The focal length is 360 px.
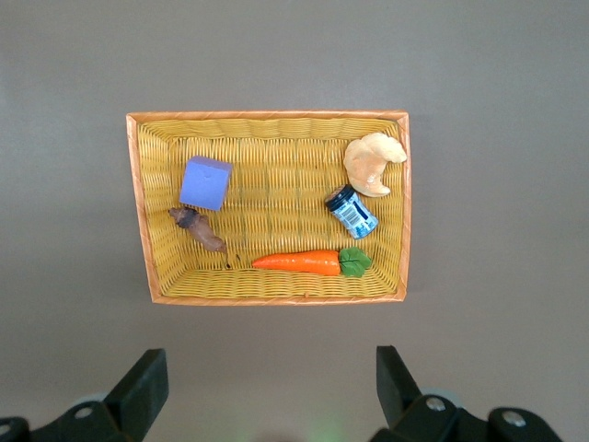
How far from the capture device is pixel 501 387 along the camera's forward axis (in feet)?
2.119

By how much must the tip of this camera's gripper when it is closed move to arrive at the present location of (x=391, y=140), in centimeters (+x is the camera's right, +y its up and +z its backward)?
(14.3, 17.4, -33.1)

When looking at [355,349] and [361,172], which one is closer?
[361,172]

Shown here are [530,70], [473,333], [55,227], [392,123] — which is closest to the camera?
[392,123]

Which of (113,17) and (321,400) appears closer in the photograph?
(113,17)

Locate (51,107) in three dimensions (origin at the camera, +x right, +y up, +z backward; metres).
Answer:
(-0.377, 0.177, -0.541)

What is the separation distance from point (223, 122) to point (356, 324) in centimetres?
39.6

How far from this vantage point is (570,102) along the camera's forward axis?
0.550 m

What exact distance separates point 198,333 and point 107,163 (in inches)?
12.55

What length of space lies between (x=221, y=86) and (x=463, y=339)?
0.589 m

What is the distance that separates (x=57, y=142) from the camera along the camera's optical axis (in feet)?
1.808

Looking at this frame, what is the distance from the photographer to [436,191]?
0.575 m

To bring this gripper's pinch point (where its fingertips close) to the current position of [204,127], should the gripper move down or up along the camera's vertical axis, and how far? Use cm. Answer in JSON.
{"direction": "up", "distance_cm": 19.5}

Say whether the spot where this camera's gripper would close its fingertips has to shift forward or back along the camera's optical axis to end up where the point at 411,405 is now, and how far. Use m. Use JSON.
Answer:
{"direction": "back", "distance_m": 0.056}

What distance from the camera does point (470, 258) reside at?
59.7 cm

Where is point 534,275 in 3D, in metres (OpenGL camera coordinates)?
(0.408, -0.091, -0.605)

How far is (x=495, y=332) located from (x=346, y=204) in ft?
1.203

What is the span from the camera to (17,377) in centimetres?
62.4

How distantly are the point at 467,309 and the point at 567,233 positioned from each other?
8.14 inches

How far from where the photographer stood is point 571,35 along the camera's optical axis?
0.531 meters

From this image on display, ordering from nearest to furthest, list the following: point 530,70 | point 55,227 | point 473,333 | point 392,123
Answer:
1. point 392,123
2. point 530,70
3. point 55,227
4. point 473,333

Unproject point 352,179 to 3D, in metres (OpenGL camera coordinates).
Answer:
(0.085, 0.065, -0.537)

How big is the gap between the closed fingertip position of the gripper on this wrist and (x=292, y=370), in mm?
511

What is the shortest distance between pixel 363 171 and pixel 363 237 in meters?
0.100

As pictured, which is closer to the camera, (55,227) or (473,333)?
(55,227)

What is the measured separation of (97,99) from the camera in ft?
1.772

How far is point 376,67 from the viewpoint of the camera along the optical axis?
1.762ft
